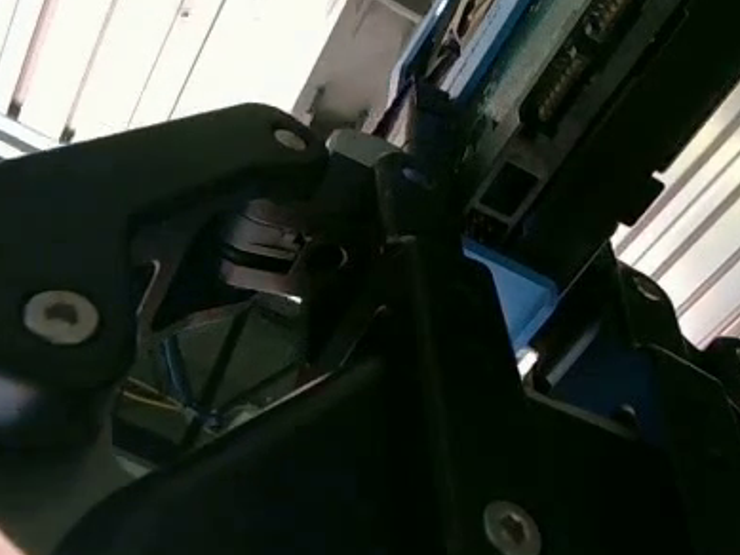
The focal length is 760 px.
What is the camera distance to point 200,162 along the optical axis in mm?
100

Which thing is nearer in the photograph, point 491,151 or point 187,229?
point 187,229

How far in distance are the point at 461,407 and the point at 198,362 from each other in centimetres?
167.0

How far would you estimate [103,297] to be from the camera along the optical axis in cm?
7.7

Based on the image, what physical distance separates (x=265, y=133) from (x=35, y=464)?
57 mm

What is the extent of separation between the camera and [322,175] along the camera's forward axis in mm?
115

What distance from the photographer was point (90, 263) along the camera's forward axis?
8.0 cm

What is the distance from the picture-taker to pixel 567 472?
85 mm

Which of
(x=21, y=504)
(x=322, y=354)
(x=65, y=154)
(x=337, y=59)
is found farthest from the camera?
(x=337, y=59)

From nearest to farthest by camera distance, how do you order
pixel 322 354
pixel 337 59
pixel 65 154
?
pixel 65 154 < pixel 322 354 < pixel 337 59

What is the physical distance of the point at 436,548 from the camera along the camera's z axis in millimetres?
67

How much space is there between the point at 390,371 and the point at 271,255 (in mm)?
34

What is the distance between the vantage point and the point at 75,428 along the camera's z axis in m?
0.072

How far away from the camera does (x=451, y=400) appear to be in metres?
0.079

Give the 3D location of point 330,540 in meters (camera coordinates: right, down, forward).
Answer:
(-0.003, 0.023, 0.069)

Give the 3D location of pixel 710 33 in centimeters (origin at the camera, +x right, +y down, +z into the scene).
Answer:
(4.9, -3.5, 10.2)

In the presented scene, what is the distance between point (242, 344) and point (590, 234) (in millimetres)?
1615

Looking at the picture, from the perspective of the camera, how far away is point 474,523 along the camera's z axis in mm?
68

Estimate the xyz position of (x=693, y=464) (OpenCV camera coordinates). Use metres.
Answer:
(0.038, 0.022, 0.087)

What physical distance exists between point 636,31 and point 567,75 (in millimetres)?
12

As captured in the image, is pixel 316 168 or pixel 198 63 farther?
pixel 198 63

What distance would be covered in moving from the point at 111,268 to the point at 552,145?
70 millimetres

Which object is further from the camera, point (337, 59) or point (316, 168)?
point (337, 59)
